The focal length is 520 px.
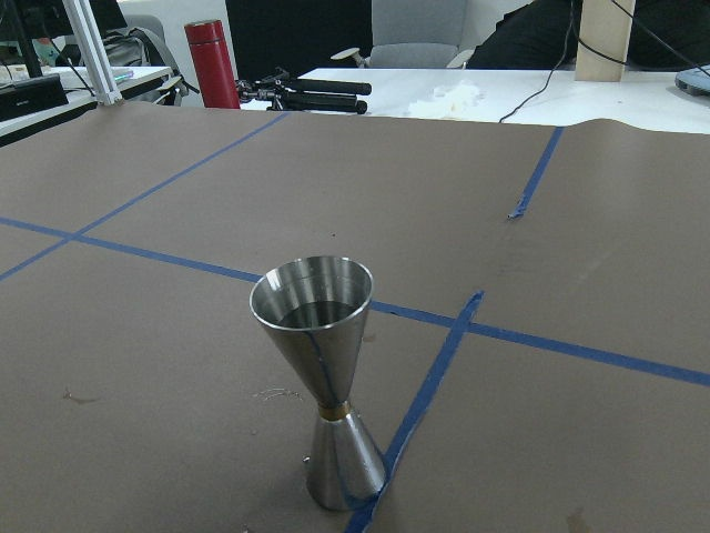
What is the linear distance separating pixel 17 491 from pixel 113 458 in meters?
0.050

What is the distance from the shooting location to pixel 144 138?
773mm

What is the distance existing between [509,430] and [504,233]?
0.676 feet

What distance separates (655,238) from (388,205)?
229 mm

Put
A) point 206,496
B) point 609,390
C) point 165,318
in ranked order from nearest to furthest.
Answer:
1. point 206,496
2. point 609,390
3. point 165,318

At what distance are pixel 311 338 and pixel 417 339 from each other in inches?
6.69

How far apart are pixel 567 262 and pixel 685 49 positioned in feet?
3.737

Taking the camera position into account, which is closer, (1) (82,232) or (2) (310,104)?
(1) (82,232)

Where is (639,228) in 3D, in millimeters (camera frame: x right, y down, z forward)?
(234, -34, 424)

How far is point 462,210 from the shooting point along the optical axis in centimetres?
48.2

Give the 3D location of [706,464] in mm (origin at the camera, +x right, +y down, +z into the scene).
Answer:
(168, 93, 245)

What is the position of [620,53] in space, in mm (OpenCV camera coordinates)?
(556, -452, 1078)

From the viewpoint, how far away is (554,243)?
1.374 ft

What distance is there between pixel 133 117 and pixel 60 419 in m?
0.685

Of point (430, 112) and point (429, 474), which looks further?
point (430, 112)

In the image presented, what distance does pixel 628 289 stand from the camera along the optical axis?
14.19 inches

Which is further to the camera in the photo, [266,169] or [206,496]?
[266,169]

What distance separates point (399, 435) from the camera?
279 mm

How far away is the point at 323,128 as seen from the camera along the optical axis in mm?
721

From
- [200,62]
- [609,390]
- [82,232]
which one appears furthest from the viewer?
[200,62]

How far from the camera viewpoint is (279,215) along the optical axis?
0.511 metres

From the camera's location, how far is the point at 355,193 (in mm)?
536

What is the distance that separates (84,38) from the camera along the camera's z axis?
87.0 cm
